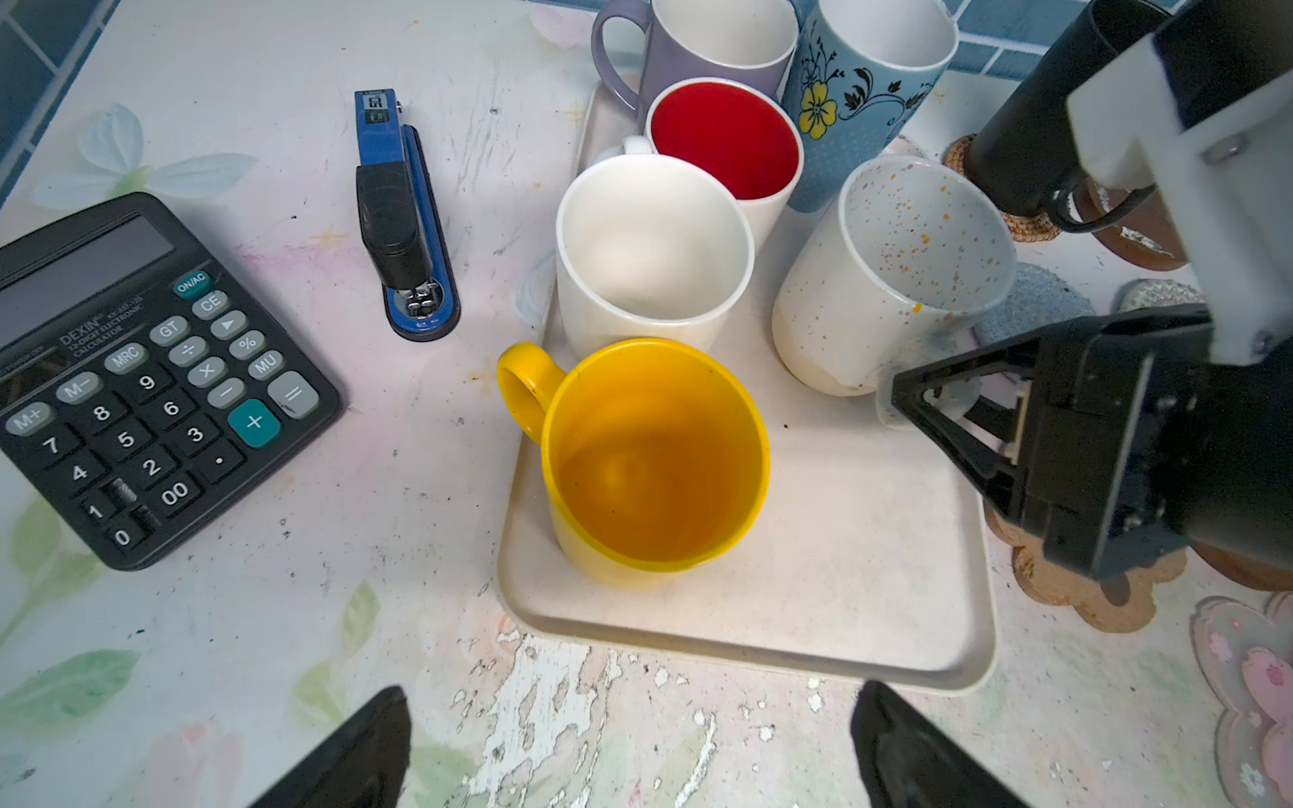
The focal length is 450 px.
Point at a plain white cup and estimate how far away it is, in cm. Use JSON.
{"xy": [650, 245], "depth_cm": 22.9}
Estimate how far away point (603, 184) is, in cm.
19.7
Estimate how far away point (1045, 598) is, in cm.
26.3
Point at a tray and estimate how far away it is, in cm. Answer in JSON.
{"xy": [840, 595], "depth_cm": 25.3}
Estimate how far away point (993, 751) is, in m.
0.238
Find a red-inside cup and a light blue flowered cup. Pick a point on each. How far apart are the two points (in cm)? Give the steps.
Red-inside cup: pixel (728, 139), depth ≈ 27.2 cm
Light blue flowered cup: pixel (861, 104), depth ≈ 25.5 cm
Offset across the image ≈ 7.2 cm
Depth offset = 27.2 - 25.5 = 1.7 cm
Straight-line distance = sqrt(offset across the image^2 + depth offset^2) = sqrt(7.2^2 + 1.7^2) = 7.4 cm
